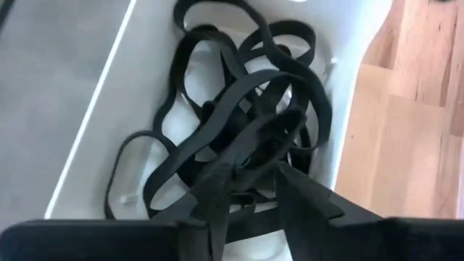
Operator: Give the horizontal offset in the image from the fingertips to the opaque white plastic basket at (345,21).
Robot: 64 mm right, roughly.
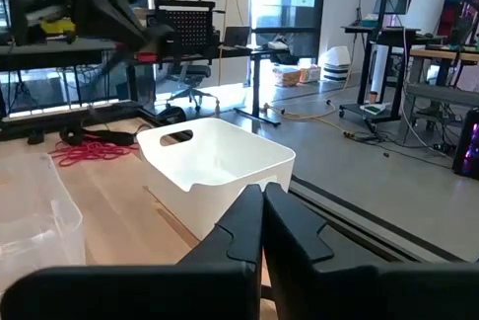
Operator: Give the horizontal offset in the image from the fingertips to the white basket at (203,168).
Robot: 62 mm left, roughly.
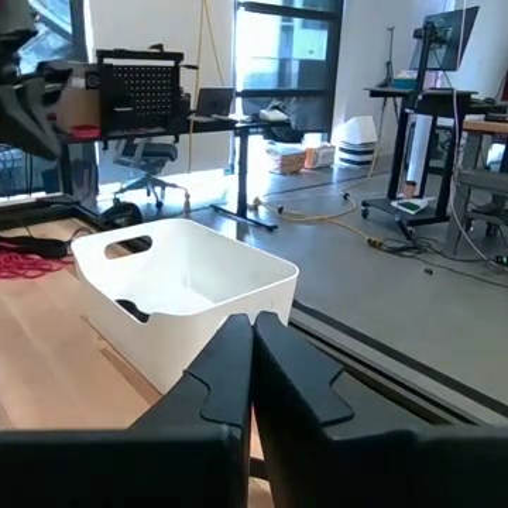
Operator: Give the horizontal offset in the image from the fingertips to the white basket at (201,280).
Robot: 24 mm left, roughly.
